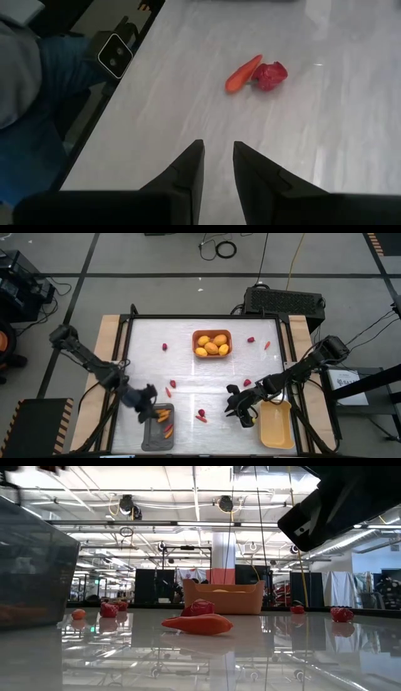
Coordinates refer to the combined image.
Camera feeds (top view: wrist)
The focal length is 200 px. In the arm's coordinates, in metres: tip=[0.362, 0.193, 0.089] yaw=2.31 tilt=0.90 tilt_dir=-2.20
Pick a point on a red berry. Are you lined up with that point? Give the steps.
Red berry: pixel (269, 74)
Going straight down, the gripper lands at: (238, 179)
Offset right in the picture ≈ 0.041 m
Offset up in the picture ≈ 0.093 m
Picture right, in the arm's axes = (cos(yaw), sin(yaw)) = (cos(2.31), sin(2.31)) = (-0.674, 0.739)
Picture up, in the arm's axes = (-sin(yaw), cos(yaw)) = (-0.739, -0.674)
Move = offset right × picture right + offset up × picture up = 0.041 × (-0.674, 0.739) + 0.093 × (-0.739, -0.674) = (-0.096, -0.032) m
Goal = tip + move = (0.362, 0.193) + (-0.096, -0.032) = (0.266, 0.161) m
Length of the move = √((-0.096)² + (-0.032)²) = 0.101 m
Lined up (within 0.02 m)? 0.101 ≥ 0.02, so no
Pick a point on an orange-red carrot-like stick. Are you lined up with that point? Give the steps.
Orange-red carrot-like stick: pixel (243, 74)
Going straight down, the gripper lands at: (238, 179)
Offset right in the picture ≈ 0.016 m
Offset up in the picture ≈ 0.106 m
Picture right, in the arm's axes = (cos(yaw), sin(yaw)) = (cos(2.31), sin(2.31)) = (-0.674, 0.739)
Picture up, in the arm's axes = (-sin(yaw), cos(yaw)) = (-0.739, -0.674)
Move = offset right × picture right + offset up × picture up = 0.016 × (-0.674, 0.739) + 0.106 × (-0.739, -0.674) = (-0.089, -0.060) m
Goal = tip + move = (0.362, 0.193) + (-0.089, -0.060) = (0.273, 0.133) m
Length of the move = √((-0.089)² + (-0.060)²) = 0.107 m
Lined up (within 0.02 m)? 0.107 ≥ 0.02, so no
